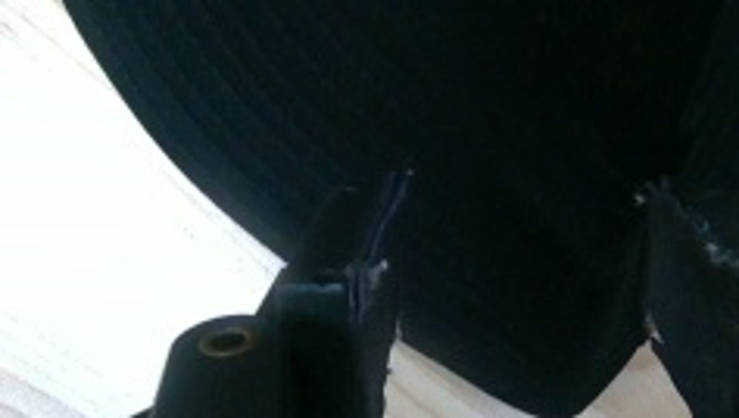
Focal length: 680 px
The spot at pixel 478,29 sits 17.4 cm from the camera.
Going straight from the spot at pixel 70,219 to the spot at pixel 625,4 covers 15.8 cm.
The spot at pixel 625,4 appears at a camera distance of 17.2 cm.
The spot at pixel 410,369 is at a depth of 18.7 cm.
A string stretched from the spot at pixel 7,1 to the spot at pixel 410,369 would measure 14.5 cm.
